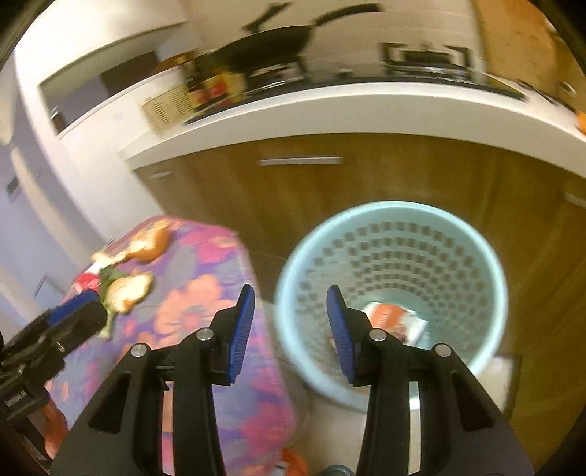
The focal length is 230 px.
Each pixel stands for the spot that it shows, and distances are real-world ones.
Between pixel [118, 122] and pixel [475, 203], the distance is 39.8 inches.
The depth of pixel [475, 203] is 9.3 inches.
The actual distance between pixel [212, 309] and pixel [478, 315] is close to 11.8 inches.
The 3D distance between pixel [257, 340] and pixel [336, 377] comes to 3.5 inches.
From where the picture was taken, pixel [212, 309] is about 7.8 inches away.
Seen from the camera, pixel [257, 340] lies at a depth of 7.7 inches.
